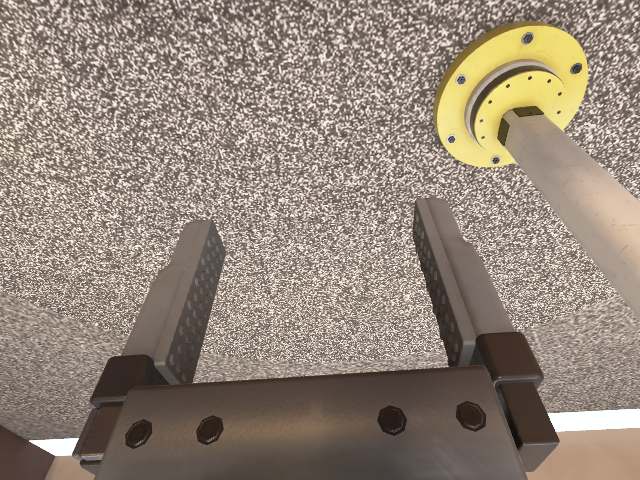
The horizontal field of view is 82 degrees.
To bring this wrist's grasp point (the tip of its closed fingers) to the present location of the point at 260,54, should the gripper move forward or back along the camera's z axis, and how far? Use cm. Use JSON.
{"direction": "forward", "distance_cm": 75.3}

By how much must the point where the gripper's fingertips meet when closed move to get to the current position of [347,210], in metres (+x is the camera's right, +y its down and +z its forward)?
(0.093, -0.093, 1.077)

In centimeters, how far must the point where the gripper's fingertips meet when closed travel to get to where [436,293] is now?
4.9

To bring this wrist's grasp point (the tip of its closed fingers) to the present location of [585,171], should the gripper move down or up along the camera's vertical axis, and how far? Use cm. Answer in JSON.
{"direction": "up", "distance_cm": 11.8}

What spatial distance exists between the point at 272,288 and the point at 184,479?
1.434 meters

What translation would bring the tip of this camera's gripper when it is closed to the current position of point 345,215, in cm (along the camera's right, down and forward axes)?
(8.7, -7.7, 109.1)

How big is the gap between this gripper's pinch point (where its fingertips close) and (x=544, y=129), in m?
0.834

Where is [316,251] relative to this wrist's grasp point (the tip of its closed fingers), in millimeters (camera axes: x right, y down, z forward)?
(-11, 47, 1204)

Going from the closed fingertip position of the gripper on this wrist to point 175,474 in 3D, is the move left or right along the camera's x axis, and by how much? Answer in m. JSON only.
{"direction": "left", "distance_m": 0.022}

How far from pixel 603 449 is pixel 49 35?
348.7cm

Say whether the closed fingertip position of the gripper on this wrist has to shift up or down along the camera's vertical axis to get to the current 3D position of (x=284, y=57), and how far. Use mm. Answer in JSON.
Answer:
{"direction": "up", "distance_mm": 439}

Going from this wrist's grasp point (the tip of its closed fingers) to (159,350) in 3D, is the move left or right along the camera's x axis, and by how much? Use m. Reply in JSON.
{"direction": "left", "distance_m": 0.038}

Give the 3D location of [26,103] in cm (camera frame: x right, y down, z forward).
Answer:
(-77.2, -35.9, 96.0)

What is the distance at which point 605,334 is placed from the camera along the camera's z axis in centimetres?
171.3

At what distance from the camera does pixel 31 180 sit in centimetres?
112.1

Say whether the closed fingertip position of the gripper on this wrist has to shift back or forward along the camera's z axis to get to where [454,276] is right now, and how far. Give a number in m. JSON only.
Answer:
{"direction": "back", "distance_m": 0.035}

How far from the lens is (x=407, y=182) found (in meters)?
1.134

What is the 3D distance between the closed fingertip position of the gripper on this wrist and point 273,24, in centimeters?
87.0

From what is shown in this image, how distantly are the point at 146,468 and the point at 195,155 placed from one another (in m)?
1.098

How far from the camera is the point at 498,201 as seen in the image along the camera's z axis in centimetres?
118.6
